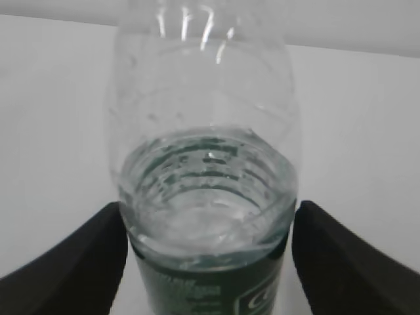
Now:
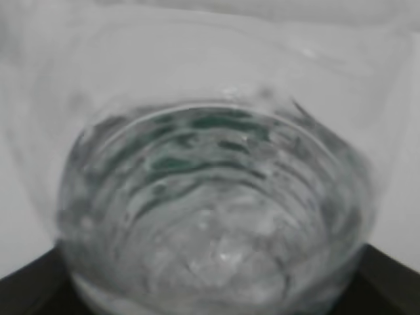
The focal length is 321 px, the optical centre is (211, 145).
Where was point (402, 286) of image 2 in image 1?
on the gripper
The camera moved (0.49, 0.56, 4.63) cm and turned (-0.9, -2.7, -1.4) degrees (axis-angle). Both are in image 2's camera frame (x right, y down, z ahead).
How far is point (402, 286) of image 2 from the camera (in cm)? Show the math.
Same point in image 1: it moves with the camera, so can't triangulate
Depth by eye ≈ 6.8 cm
